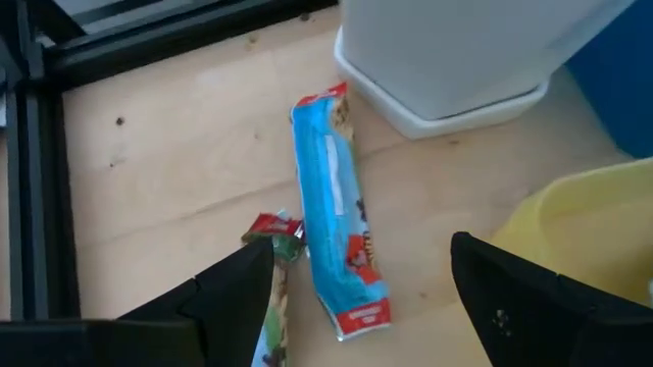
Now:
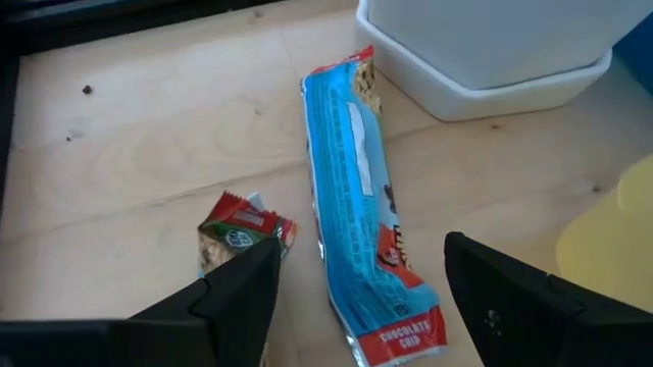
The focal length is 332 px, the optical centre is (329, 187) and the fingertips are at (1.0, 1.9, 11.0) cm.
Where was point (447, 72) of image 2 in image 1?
[407, 106]
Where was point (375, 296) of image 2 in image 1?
[344, 290]
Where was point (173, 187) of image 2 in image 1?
[197, 202]
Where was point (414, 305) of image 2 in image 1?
[371, 296]
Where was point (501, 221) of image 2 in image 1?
[451, 225]
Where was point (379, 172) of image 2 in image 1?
[350, 193]
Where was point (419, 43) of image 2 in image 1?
[387, 80]
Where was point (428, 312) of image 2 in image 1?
[380, 301]
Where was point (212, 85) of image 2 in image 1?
[219, 112]
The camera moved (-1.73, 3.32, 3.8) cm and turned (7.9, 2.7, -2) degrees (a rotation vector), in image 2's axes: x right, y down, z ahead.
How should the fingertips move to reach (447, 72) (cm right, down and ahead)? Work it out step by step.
Same point in image 1: (407, 106)
Lens distortion: small
Without the rotation = (407, 106) rotated by (-7.9, -2.7, 2) degrees = (391, 156)
Parallax in y = 156 - 72 = 84 px
Pixels from centre = 156 - 187 = -31 px
Depth = (focal length * move down - pixels from centre * move ahead) / parallax = (332 * 3.32 - (-31) * 3.8) / 84 = (1102.24 - (-117.8)) / 84 = 1220.04 / 84 = 14.5 cm
Right of the camera = (x - centre x) * depth / focal length = (447 - 329) * 14.5 / 332 = 5.2 cm
Down from the camera = (y - centre y) * depth / focal length = (72 - 187) * 14.5 / 332 = -5.0 cm
Offset = (right, down, depth) - fingertips = (5.2, -5.0, 14.5) - (1.0, 1.9, 11.0) = (4.2, -6.9, 3.5) cm
Is that point where the fingertips would close? no
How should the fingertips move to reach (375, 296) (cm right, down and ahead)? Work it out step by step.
Same point in image 1: (344, 290)
Lens distortion: small
Without the rotation = (344, 290) rotated by (-7.9, -2.7, 2) degrees = (324, 343)
Parallax in x = 324 - 375 = -51 px
Pixels from centre = 324 - 329 = -5 px
Depth = (focal length * move right - pixels from centre * move ahead) / parallax = (332 * (-1.73) - (-5) * 3.8) / (-51) = (-574.36 - (-19)) / (-51) = -555.36 / (-51) = 10.9 cm
Right of the camera = (x - centre x) * depth / focal length = (375 - 329) * 10.9 / 332 = 1.5 cm
Down from the camera = (y - centre y) * depth / focal length = (296 - 187) * 10.9 / 332 = 3.6 cm
Offset = (right, down, depth) - fingertips = (1.5, 3.6, 10.9) - (1.0, 1.9, 11.0) = (0.5, 1.7, -0.1) cm
Is that point where the fingertips would close? maybe
